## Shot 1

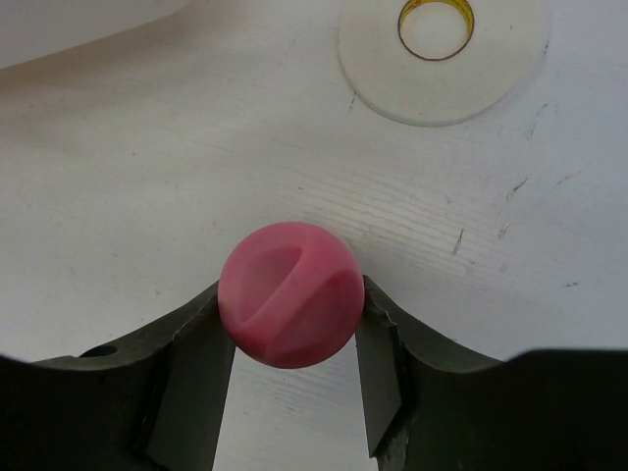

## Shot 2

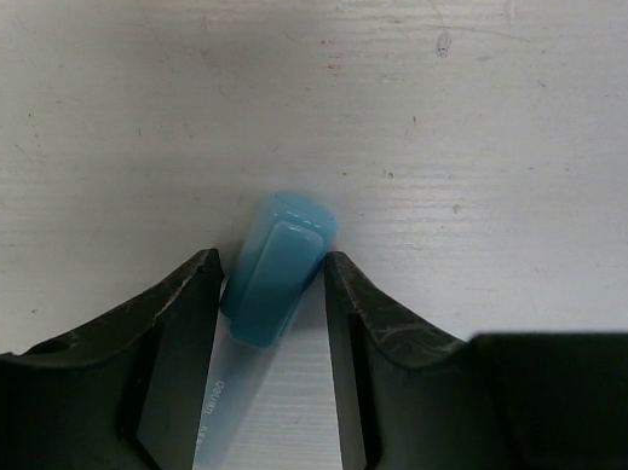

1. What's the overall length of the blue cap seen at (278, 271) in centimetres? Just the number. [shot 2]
5.0
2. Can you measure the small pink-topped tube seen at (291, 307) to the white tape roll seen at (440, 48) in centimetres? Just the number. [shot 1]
18.4
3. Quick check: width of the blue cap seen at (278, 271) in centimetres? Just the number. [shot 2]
2.3
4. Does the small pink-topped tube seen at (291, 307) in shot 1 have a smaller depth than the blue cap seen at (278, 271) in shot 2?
Yes.
